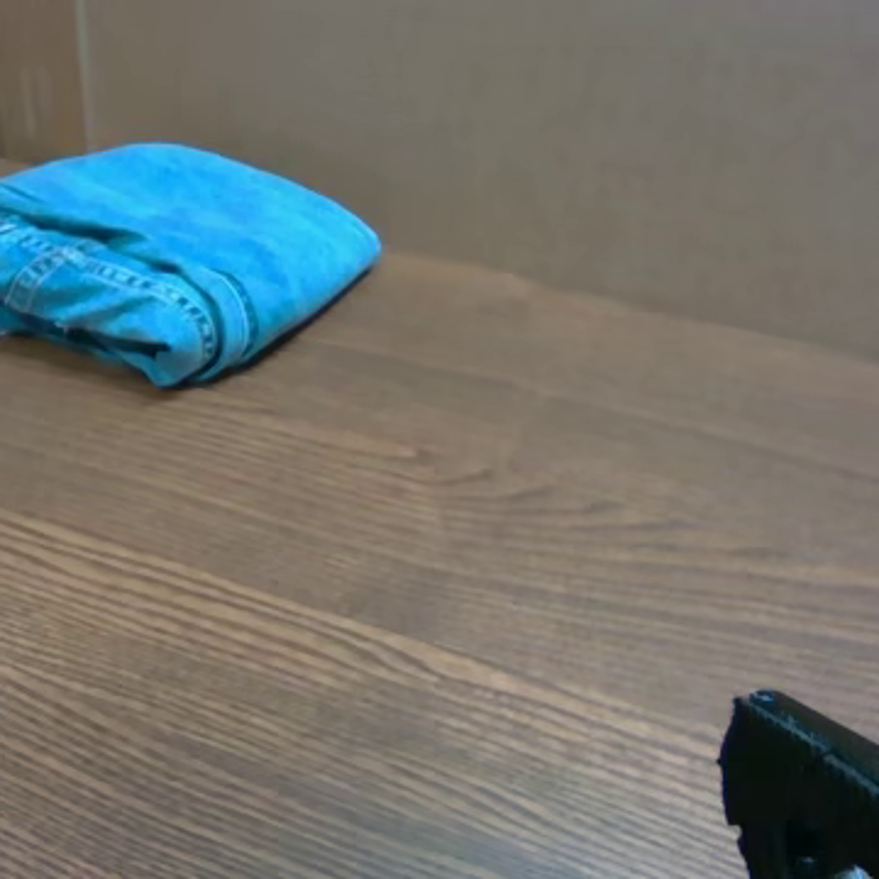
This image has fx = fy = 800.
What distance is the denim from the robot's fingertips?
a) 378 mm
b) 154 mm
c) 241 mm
a

